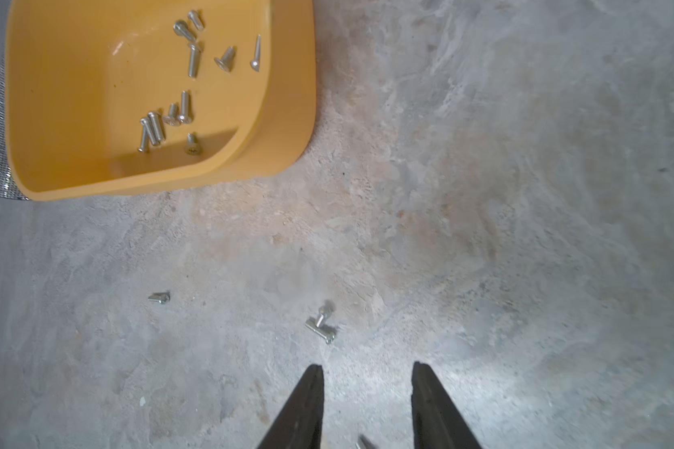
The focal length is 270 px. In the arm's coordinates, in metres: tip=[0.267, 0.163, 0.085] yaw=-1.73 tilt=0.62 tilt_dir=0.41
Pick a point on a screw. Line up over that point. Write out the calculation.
Screw: pixel (224, 62)
Spot straight below the gripper: (413, 316)
Error right in the image ≈ -0.145 m
Error up in the image ≈ 0.169 m
Image right, in the arm's axes = (cos(yaw), sin(yaw)) = (cos(-1.73), sin(-1.73)) = (-0.159, -0.987)
Image up, in the arm's axes = (-sin(yaw), cos(yaw)) = (0.987, -0.159)
Move = error right × image right + error up × image up = -0.145 × (-0.159, -0.987) + 0.169 × (0.987, -0.159) = (0.190, 0.116) m
New position = tip + move = (0.267, 0.163) + (0.190, 0.116) = (0.457, 0.279) m
Distance to move = √(0.190² + 0.116²) = 0.223 m
Lined up to begin with (within 0.02 m)? 0.223 ≥ 0.02, so no
